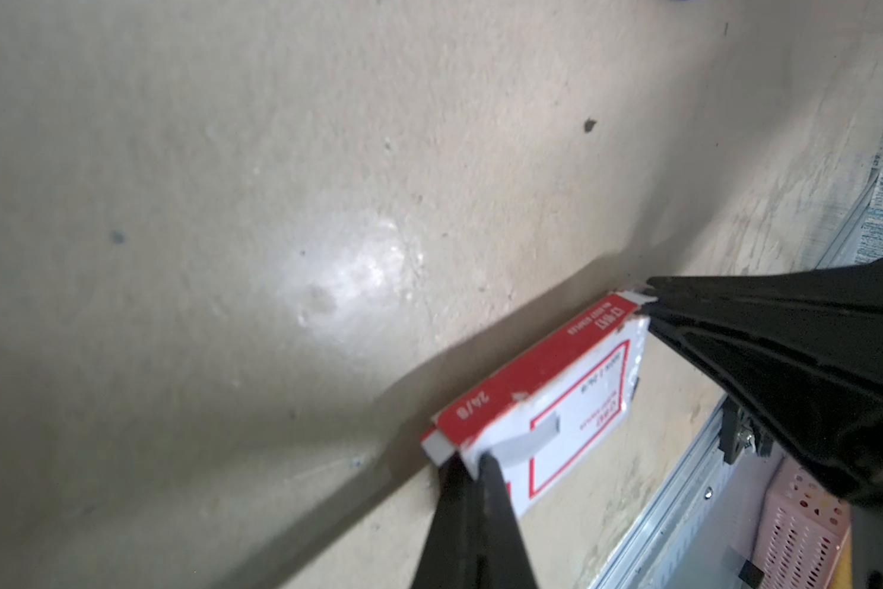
the box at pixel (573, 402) side-to-side offset from the gripper axis	Right 29 mm
the box ahead of fingertips along the gripper's pointing direction	20 mm
vertical end effector jog to the box in wrist frame	Up 4 mm
